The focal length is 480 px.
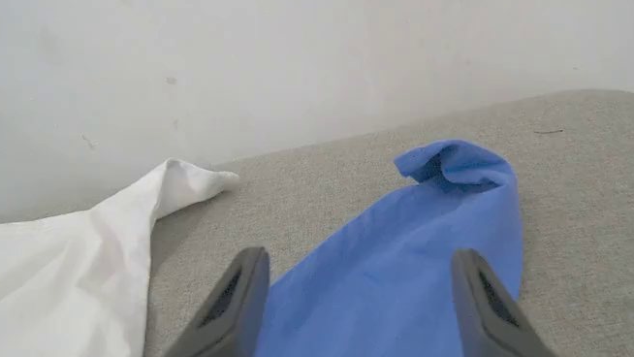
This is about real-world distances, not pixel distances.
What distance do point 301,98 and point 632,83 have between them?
0.41m

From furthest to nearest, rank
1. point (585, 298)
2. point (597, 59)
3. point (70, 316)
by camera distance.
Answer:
point (597, 59) > point (70, 316) > point (585, 298)

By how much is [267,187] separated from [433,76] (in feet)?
0.89

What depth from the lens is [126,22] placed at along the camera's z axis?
0.52 m

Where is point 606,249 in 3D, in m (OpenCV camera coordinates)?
(0.163, 0.040, 0.255)

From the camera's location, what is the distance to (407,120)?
0.58m

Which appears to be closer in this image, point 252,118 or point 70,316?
point 70,316

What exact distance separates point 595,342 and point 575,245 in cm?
6.7

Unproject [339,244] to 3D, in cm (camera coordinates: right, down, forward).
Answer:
(1.3, 3.8, 27.3)

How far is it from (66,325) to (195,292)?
0.07m

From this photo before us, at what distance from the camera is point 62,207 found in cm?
65.1

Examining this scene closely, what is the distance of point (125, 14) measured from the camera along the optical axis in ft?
1.68

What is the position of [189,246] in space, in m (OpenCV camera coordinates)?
(-0.087, 0.048, 0.337)

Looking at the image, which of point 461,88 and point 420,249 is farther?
point 461,88

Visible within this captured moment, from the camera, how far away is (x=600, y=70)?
548 millimetres

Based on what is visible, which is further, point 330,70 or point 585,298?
point 330,70

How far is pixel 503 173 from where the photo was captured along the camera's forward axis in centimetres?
26.4

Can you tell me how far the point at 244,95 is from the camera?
22.22 inches

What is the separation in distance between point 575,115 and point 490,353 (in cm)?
37.4

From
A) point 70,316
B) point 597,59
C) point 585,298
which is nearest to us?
point 585,298

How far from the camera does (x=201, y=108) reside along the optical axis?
1.881ft

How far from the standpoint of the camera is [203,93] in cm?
56.3

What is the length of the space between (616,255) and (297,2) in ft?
1.26
